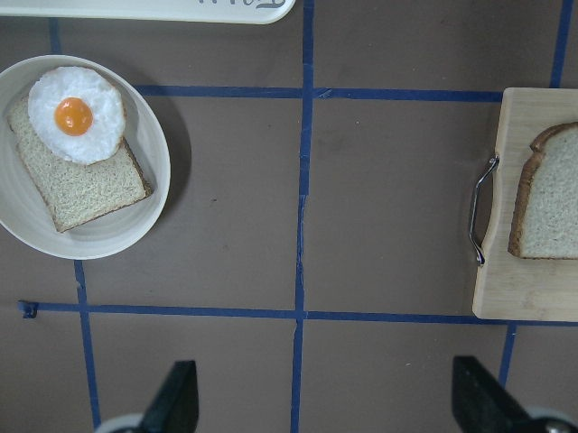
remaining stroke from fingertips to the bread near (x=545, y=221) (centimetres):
25.2
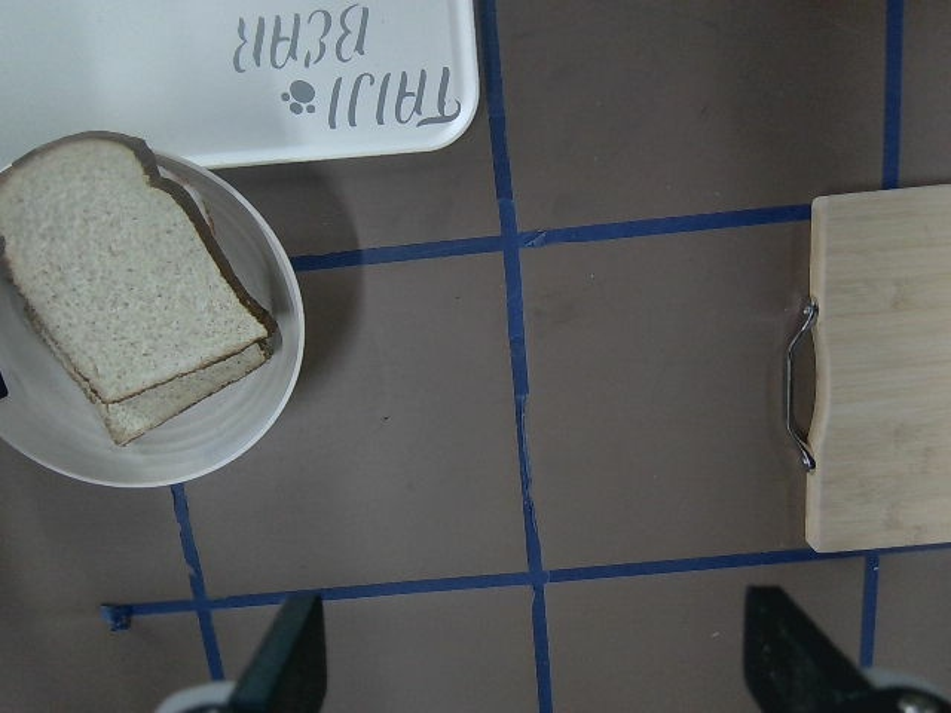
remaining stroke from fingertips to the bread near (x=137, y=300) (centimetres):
20.0
